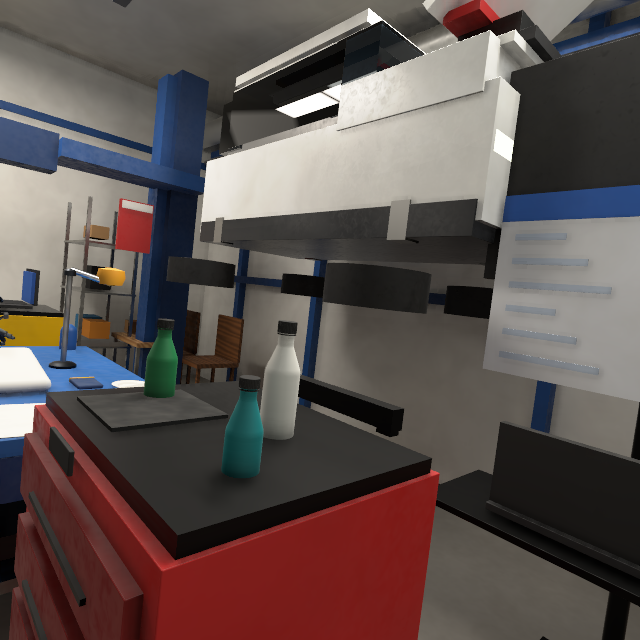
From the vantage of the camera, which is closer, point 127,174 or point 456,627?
point 456,627

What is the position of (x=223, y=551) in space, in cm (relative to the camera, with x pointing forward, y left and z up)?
(53.9, 11.8, -28.2)

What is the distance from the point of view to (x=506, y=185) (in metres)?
1.73

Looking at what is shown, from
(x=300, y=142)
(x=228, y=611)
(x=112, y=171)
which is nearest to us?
(x=228, y=611)

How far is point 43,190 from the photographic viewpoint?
4.58 m

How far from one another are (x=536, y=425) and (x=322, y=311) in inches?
84.49

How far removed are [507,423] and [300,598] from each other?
78.6 centimetres

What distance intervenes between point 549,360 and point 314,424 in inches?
40.17

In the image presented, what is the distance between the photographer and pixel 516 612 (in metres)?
1.93

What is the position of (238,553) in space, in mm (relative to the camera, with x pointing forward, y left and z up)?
(555, 102, -293)

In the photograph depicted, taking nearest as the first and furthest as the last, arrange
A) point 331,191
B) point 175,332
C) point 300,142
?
point 331,191 → point 300,142 → point 175,332

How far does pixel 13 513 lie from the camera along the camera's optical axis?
5.116ft

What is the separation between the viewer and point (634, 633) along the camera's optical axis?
1881 millimetres

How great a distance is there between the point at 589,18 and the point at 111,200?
15.318 ft

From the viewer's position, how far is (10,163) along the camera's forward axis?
3.15 metres

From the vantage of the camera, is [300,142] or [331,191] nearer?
[331,191]

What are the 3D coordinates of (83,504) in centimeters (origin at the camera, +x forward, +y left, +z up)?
(69.7, 37.3, -29.1)

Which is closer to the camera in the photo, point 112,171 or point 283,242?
point 283,242

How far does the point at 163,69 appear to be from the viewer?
4689 millimetres

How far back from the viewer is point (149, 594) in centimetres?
50.6

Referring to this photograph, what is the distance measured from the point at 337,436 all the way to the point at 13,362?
1.56 m

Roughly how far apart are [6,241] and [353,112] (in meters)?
4.03

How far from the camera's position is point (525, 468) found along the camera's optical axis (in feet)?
3.79
